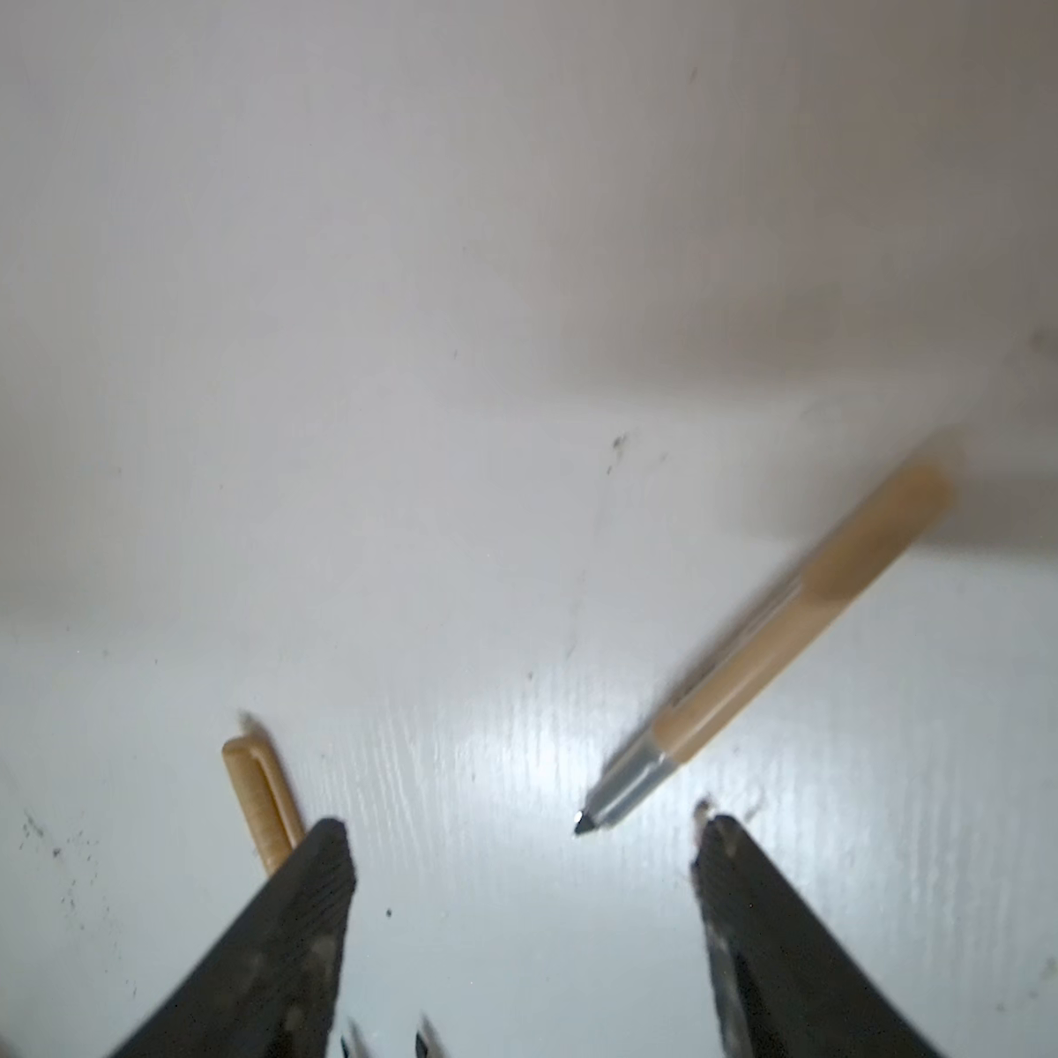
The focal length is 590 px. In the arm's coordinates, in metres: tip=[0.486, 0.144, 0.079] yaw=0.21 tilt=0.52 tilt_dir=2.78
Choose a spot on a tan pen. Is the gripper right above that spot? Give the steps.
Tan pen: pixel (905, 504)
Spot straight below the gripper: (629, 673)
Gap right in the picture ~ 0.055 m
Gap up in the picture ~ 0.048 m
Picture right, in the arm's axes = (cos(yaw), sin(yaw)) = (cos(0.21), sin(0.21)) = (0.978, 0.208)
Picture up, in the arm's axes = (-sin(yaw), cos(yaw)) = (-0.208, 0.978)
Move = gap right * picture right + gap up * picture up = 0.055 * (0.978, 0.208) + 0.048 * (-0.208, 0.978) = (0.044, 0.058) m
New position = tip + move = (0.486, 0.144) + (0.044, 0.058) = (0.530, 0.202) m
Length of the move = sqrt(0.044**2 + 0.058**2) = 0.073 m
Lined up (within 0.02 m)? 0.073 >= 0.02, so no
